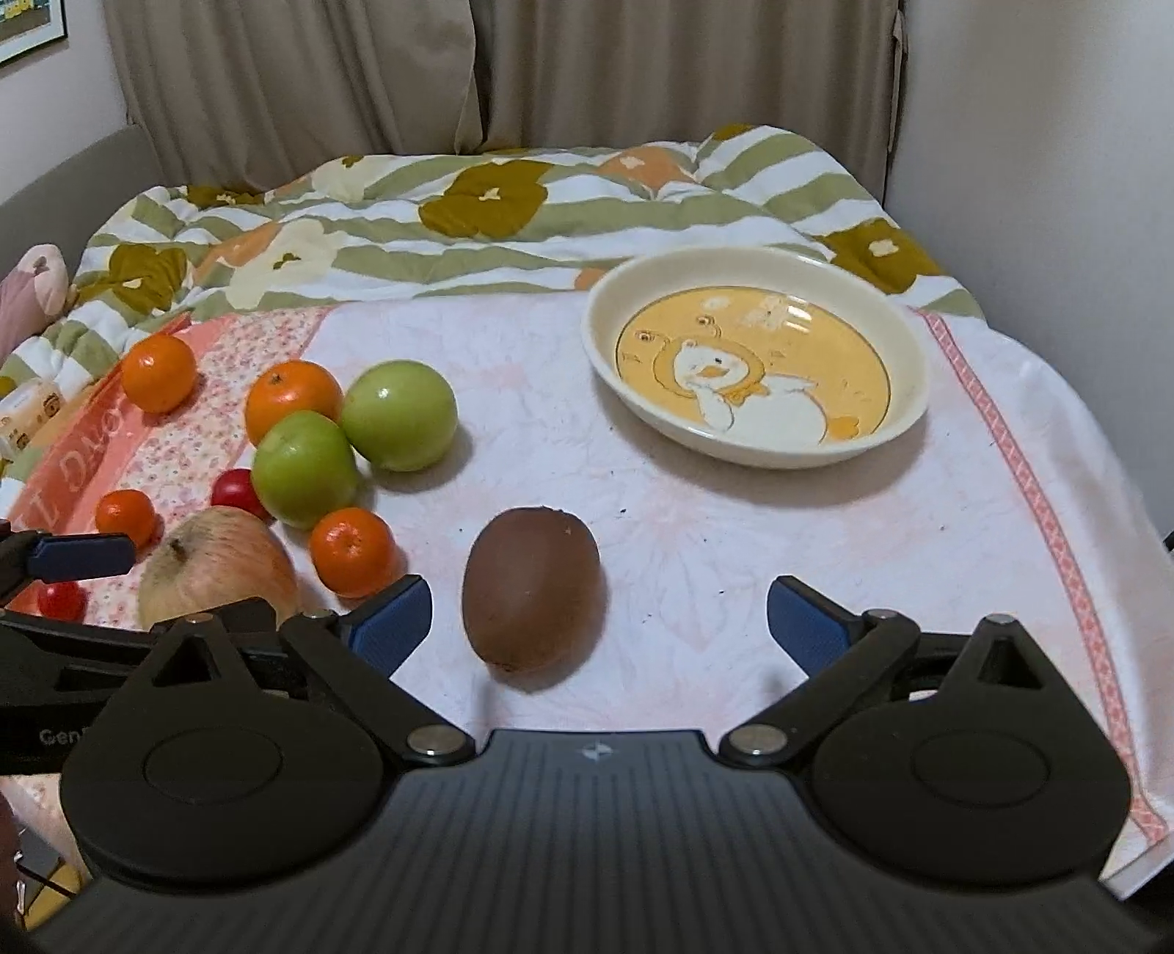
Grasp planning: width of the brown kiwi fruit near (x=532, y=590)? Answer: 5.1 centimetres.
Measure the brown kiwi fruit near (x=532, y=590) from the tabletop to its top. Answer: 3.4 centimetres.
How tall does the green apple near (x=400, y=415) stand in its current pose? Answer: 4.8 centimetres.
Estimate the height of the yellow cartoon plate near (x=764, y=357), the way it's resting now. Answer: 3.5 centimetres.
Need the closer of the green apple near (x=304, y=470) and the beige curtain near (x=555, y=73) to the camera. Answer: The green apple.
